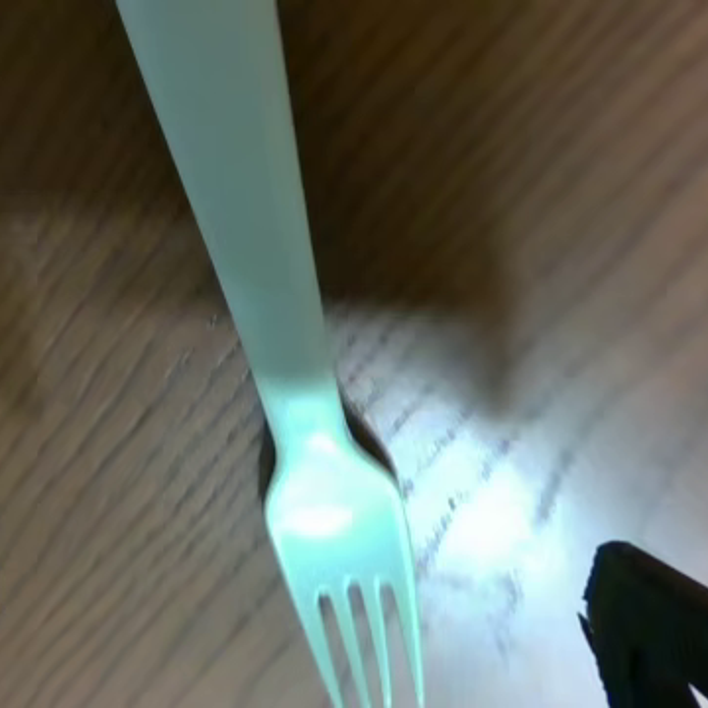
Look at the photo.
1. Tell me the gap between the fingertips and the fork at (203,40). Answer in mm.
about 79 mm
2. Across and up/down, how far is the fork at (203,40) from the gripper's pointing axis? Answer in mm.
left by 11 mm and up by 74 mm
